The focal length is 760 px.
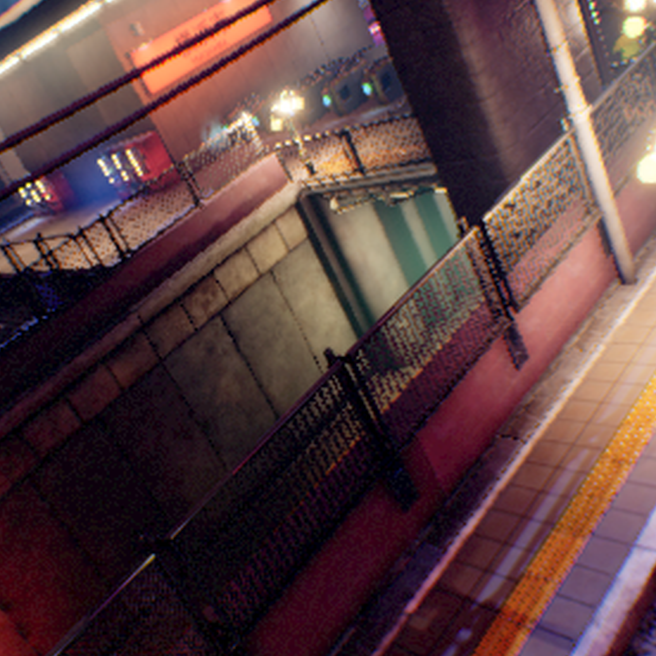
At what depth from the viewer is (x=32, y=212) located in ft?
126

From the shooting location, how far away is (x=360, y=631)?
7.05m

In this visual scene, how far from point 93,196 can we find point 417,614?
95.6 ft

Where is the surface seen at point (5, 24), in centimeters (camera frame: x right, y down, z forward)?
(-794, -744, 1783)

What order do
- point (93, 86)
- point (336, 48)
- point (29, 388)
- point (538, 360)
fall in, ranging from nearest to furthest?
point (538, 360)
point (29, 388)
point (93, 86)
point (336, 48)

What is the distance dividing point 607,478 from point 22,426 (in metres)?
12.0

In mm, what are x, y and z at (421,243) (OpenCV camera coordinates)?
(2641, -2484, 22878)

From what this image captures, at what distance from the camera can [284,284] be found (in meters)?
20.3

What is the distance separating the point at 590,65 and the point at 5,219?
3887cm

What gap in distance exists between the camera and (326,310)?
70.4ft

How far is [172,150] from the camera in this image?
2708 cm

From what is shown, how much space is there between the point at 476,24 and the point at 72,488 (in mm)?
12207

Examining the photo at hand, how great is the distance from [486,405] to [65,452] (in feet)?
35.5

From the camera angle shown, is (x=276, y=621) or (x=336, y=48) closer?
(x=276, y=621)

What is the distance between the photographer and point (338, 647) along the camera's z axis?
22.9 feet

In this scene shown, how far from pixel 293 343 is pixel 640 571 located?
14626 millimetres

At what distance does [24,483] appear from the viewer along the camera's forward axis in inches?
611

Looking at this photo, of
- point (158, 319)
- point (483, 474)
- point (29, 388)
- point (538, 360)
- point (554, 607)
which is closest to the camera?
point (554, 607)

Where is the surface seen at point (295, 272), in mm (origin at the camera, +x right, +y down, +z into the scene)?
(-958, -1507, 20591)

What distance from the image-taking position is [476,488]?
8064mm

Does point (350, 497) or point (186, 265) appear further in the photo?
point (186, 265)

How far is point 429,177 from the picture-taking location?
17.7m

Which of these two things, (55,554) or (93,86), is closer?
(55,554)
